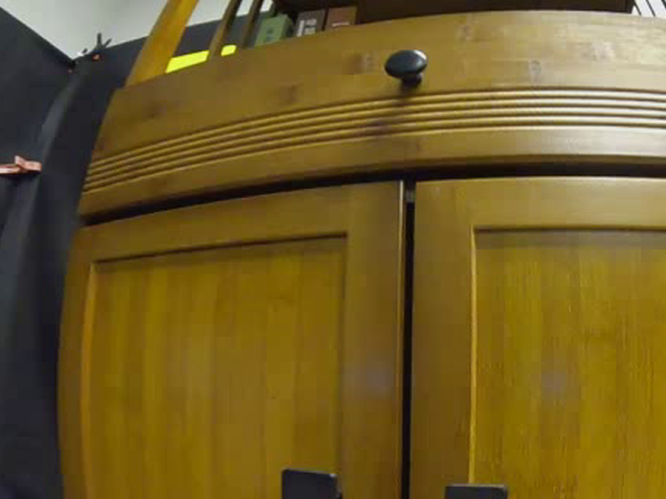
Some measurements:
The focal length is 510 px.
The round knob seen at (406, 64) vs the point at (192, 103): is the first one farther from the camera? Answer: no
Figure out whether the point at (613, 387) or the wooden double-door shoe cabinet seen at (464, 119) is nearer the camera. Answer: the point at (613, 387)
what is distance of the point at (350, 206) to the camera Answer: ~29.2 cm
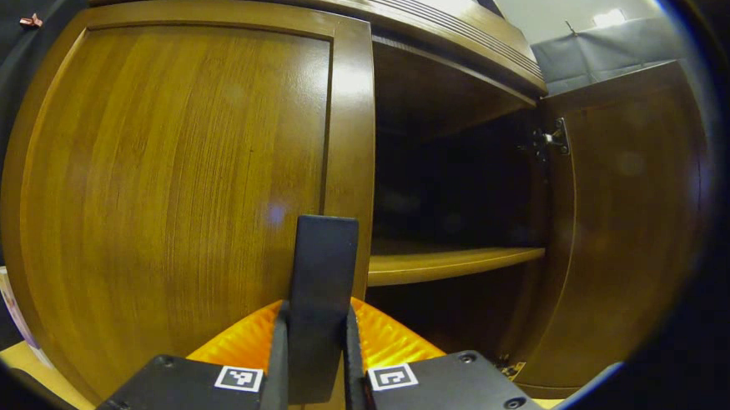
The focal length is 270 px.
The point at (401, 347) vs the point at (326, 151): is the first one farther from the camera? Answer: no
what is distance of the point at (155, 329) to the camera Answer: ~11.4 cm
